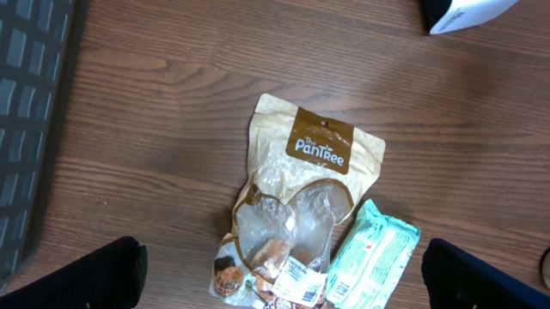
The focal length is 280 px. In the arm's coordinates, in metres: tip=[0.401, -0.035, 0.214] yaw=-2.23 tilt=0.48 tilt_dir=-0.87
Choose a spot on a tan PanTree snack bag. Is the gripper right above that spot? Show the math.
Tan PanTree snack bag: pixel (315, 157)
Spot straight below the gripper: (255, 189)
Error right in the image ≈ 0.060 m
Error up in the image ≈ 0.033 m
Image right, in the arm's axes = (cos(yaw), sin(yaw)) = (cos(-2.23), sin(-2.23)) = (-0.612, -0.790)
Image up, in the arm's axes = (-sin(yaw), cos(yaw)) = (0.790, -0.612)
Move = error right × image right + error up × image up = 0.060 × (-0.612, -0.790) + 0.033 × (0.790, -0.612) = (-0.011, -0.068) m
Goal = tip + move = (0.401, -0.035) + (-0.011, -0.068) = (0.390, -0.103) m
Length of the move = √((-0.011)² + (-0.068)²) = 0.069 m
Lined up (within 0.02 m)? 0.069 ≥ 0.02, so no
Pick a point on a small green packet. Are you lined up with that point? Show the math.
Small green packet: pixel (375, 252)
Spot straight below the gripper: (255, 189)
Error right in the image ≈ 0.131 m
Error up in the image ≈ -0.071 m
Image right, in the arm's axes = (cos(yaw), sin(yaw)) = (cos(-2.23), sin(-2.23)) = (-0.612, -0.790)
Image up, in the arm's axes = (-sin(yaw), cos(yaw)) = (0.790, -0.612)
Move = error right × image right + error up × image up = 0.131 × (-0.612, -0.790) + (-0.071) × (0.790, -0.612) = (-0.136, -0.060) m
Goal = tip + move = (0.401, -0.035) + (-0.136, -0.060) = (0.265, -0.095) m
Length of the move = √((-0.136)² + (-0.060)²) = 0.149 m
Lined up (within 0.02 m)? 0.149 ≥ 0.02, so no
